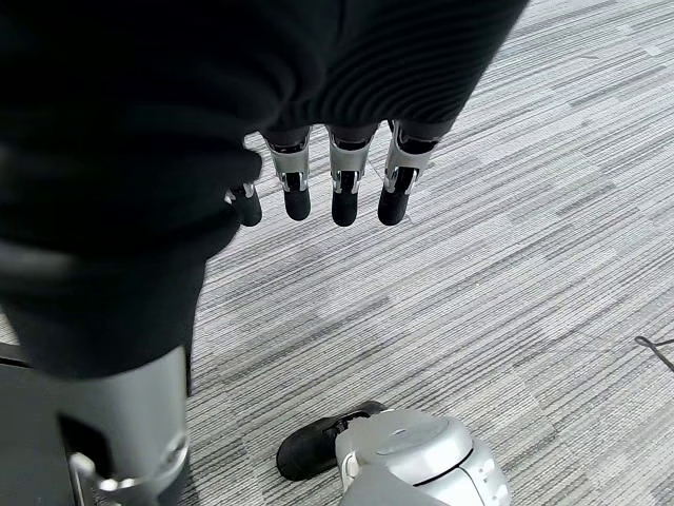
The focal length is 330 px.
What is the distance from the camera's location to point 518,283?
0.607 meters

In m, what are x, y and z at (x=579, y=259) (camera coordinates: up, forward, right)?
(0.020, 0.627, 0.486)

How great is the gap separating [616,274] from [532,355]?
0.797 feet

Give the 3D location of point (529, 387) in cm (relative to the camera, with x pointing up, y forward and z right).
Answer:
(-18.9, 53.9, 33.6)

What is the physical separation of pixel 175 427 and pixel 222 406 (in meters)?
0.516

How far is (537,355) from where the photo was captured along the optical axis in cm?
55.9

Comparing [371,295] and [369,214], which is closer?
[371,295]

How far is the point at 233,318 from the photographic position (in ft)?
1.892

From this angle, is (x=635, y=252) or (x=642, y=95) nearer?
(x=635, y=252)

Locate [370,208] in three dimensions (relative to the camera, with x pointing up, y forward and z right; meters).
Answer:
(0.124, 0.663, 0.098)

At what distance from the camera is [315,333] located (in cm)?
56.9

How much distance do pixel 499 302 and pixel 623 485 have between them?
12.43 inches

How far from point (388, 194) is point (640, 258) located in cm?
73.5

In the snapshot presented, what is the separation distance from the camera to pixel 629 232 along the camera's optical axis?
650 millimetres

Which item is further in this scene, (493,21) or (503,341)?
(503,341)

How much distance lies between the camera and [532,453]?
0.504 meters

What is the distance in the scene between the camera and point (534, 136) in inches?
29.06

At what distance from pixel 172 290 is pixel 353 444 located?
11.65 inches

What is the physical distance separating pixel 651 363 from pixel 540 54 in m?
0.758

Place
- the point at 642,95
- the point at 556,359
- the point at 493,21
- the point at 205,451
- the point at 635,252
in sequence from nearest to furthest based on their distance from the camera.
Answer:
the point at 493,21 < the point at 205,451 < the point at 556,359 < the point at 635,252 < the point at 642,95

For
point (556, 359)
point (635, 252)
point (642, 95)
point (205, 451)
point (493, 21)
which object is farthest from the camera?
point (642, 95)

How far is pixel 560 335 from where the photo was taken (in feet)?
1.874

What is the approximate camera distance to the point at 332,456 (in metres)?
0.476
